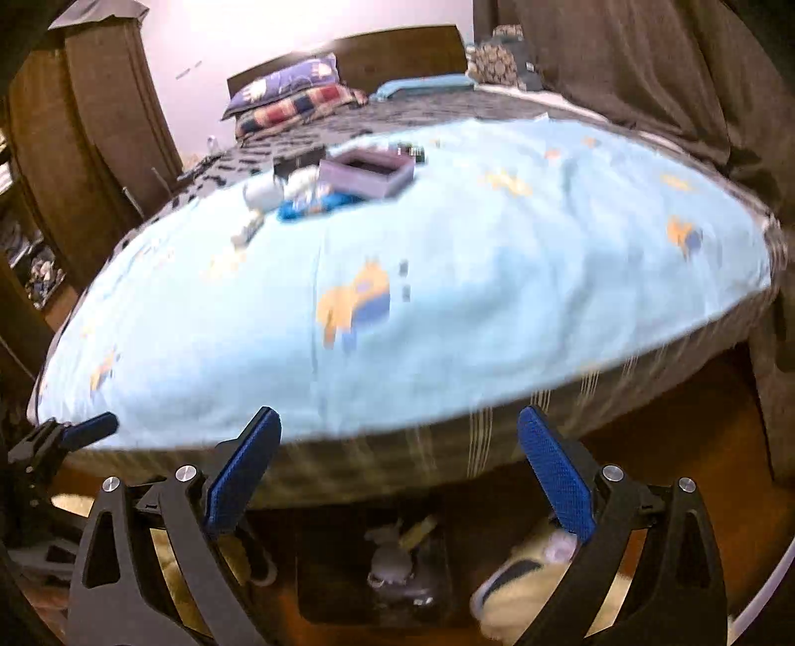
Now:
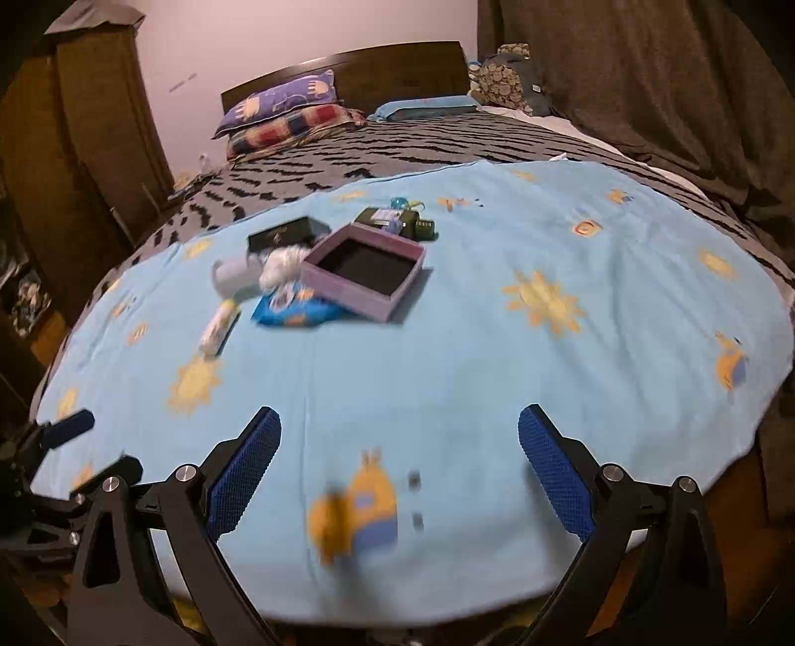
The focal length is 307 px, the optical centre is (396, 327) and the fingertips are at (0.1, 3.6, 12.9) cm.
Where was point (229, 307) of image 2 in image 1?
[256, 215]
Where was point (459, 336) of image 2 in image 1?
[440, 201]
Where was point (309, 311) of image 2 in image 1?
[325, 201]
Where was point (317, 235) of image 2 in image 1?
[331, 156]
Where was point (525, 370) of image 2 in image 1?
[488, 212]
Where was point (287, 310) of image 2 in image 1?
[307, 206]
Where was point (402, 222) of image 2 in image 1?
[398, 151]
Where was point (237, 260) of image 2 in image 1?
[264, 181]
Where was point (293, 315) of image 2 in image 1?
[312, 206]
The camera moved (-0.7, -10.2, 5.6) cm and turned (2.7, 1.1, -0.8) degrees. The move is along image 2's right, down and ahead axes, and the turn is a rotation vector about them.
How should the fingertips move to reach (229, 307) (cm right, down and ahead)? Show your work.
In image 1: (256, 215)
Lens distortion: too large to triangulate
Depth by eye ≈ 26.8 cm
Right of the camera ≈ -16.3 cm
Down from the camera ≈ -1.9 cm
Offset = (right, down, depth) - fingertips = (-16.3, -1.9, 26.8) - (0.1, 3.6, 12.9) = (-16.4, -5.5, 13.9) cm
Would the fingertips close on that exact spot? no
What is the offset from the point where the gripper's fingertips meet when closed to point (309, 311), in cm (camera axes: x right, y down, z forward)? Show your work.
In image 1: (325, 201)
Lens distortion: too large to triangulate
Depth by eye ≈ 23.5 cm
Right of the camera = (x - centre x) × depth / focal length = (309 - 396) × 23.5 / 307 = -6.7 cm
Down from the camera = (y - centre y) × depth / focal length = (311 - 327) × 23.5 / 307 = -1.2 cm
Offset = (right, down, depth) - fingertips = (-6.7, -1.2, 23.5) - (0.1, 3.6, 12.9) = (-6.8, -4.8, 10.6) cm
Would the fingertips close on that exact spot? no
